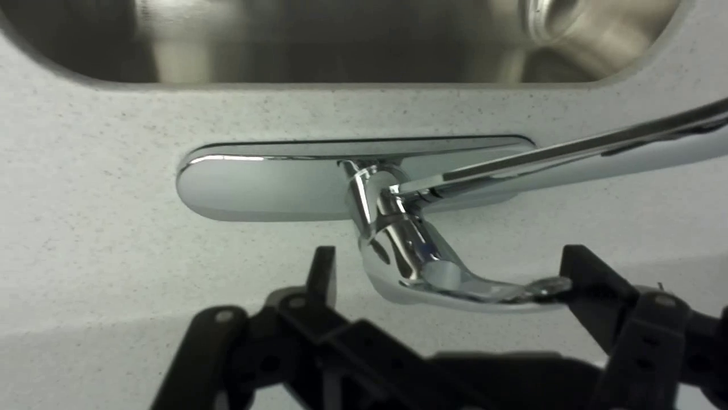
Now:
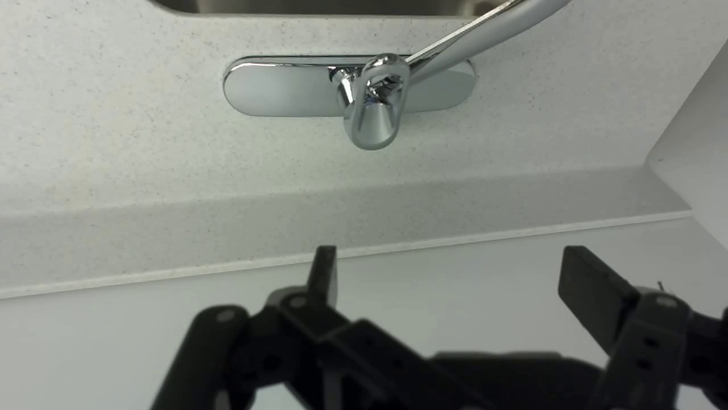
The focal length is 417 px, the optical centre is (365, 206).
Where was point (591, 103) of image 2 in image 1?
[683, 188]
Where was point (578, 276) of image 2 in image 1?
on the gripper
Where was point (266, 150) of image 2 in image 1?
[244, 256]
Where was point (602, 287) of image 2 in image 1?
on the gripper
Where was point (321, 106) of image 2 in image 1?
[322, 207]
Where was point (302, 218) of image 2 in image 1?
hidden
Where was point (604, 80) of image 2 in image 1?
[706, 160]
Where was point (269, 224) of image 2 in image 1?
hidden
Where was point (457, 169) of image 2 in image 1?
[500, 266]
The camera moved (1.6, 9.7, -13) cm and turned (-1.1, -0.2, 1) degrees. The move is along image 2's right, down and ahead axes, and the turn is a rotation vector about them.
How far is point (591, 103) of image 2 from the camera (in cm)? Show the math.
Same point in image 1: (683, 188)
Lens distortion: small
With the camera's turn undone = (683, 188) rotated by (1.1, 0.2, -1) degrees = (685, 174)
Disparity in x = 685 - 591 = 94 px
Pixels from centre = 685 - 365 = 320 px
Depth = (focal length * move right - pixels from centre * move ahead) / disparity = (417 * 1.6 - 320 * (-13)) / 94 = (667.2 - (-4160)) / 94 = 4827.2 / 94 = 51.4 cm
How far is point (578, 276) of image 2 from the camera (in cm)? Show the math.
Same point in image 1: it moves with the camera, so can't triangulate
Depth by eye ≈ 14.6 cm
